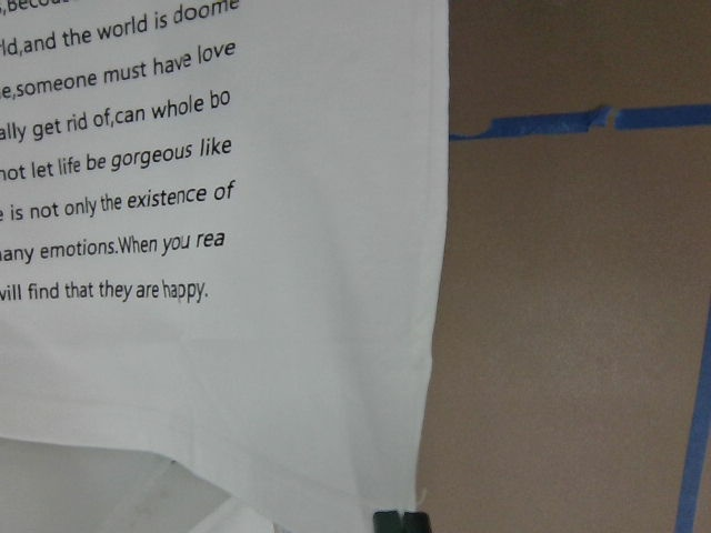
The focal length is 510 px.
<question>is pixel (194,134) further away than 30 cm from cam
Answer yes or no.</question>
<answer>no</answer>
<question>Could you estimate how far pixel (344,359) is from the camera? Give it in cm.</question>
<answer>~19.0 cm</answer>
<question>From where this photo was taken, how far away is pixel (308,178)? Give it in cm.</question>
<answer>~19.4 cm</answer>
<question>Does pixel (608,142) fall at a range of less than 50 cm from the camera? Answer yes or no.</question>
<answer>yes</answer>
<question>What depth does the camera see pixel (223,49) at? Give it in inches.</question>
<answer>~7.5 in</answer>
